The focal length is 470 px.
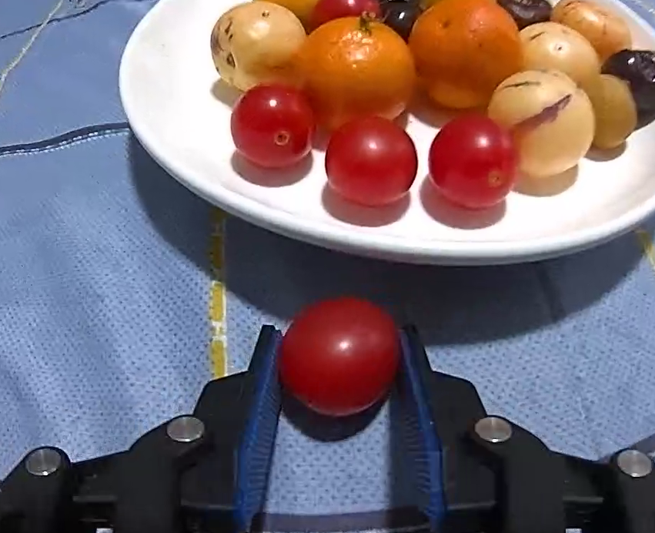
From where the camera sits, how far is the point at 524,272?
14.8 cm

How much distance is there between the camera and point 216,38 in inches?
6.72

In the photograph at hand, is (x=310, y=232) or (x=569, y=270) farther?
(x=569, y=270)

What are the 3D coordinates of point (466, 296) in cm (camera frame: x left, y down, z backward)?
(-4.4, 1.0, -14.6)

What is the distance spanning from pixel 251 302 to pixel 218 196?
40 mm

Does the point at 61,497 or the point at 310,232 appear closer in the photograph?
the point at 61,497

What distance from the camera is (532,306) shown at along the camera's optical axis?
0.142 meters

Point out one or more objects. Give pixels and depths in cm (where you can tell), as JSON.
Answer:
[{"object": "red tomato", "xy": [339, 356], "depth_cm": 11.0}, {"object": "white oval plate", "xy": [160, 118]}]

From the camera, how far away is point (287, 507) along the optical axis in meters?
0.112

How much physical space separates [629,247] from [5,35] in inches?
17.46

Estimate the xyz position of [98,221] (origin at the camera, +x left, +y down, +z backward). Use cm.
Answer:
(9.0, -1.6, -17.0)

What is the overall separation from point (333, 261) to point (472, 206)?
48mm

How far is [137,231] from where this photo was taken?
166mm

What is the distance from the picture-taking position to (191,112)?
178mm

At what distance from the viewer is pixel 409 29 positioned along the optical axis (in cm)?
18.3

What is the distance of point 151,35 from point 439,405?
0.192 m

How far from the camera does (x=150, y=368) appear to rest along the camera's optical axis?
5.32 inches

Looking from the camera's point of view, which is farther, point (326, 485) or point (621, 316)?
point (621, 316)
